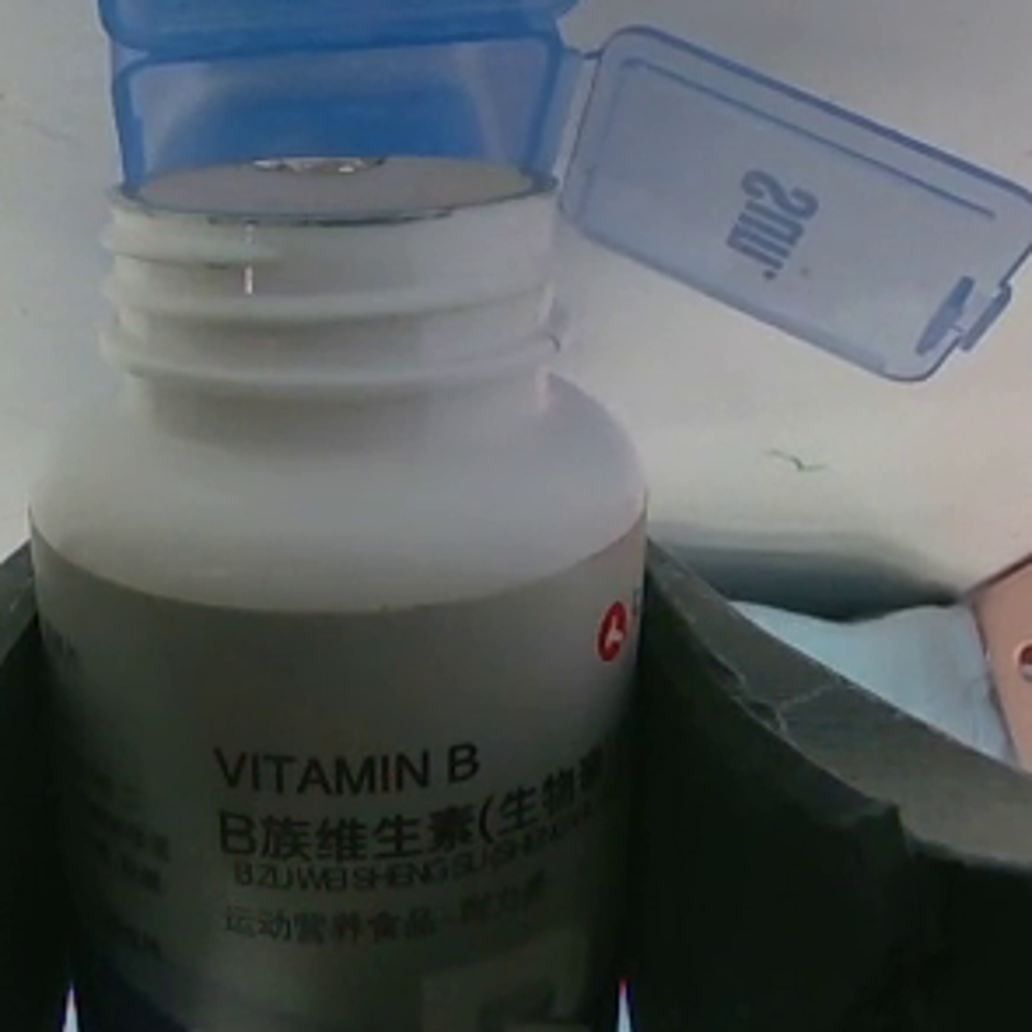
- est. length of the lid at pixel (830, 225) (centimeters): 3.9
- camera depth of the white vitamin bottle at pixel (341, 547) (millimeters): 90
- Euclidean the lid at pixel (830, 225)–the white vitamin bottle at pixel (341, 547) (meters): 0.054
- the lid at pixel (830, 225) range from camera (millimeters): 115
